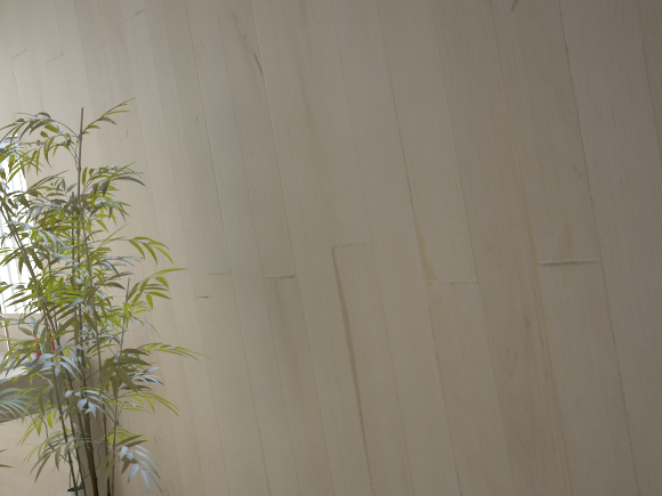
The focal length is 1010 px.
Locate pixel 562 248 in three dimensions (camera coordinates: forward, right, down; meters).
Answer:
(2.32, 0.51, 0.00)

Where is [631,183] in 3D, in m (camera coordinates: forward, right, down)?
(2.16, 0.62, -0.14)

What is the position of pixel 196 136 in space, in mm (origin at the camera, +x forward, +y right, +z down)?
(3415, -457, -382)

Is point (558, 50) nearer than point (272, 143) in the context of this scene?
Yes

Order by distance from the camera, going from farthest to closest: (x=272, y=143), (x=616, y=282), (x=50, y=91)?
(x=50, y=91) → (x=272, y=143) → (x=616, y=282)

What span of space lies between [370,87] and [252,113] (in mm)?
555

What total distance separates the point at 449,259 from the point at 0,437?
3.35 meters

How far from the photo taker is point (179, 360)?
3.77 metres

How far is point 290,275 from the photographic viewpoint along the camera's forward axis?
10.3ft

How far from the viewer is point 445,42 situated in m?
2.48

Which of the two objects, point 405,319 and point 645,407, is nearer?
point 645,407

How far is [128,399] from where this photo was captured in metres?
4.16

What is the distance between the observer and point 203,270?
11.6ft

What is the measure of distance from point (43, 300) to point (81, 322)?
33cm

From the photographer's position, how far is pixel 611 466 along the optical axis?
91.4 inches

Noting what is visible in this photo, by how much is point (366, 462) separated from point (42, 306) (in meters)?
1.09

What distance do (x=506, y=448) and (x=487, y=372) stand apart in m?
0.19

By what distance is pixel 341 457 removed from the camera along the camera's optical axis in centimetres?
308

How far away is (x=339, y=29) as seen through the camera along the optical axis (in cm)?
277

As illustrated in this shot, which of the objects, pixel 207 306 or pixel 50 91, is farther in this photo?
pixel 50 91

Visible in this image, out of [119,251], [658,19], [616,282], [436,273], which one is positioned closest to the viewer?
[658,19]

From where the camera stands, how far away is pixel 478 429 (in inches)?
103

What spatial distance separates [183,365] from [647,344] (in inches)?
78.2
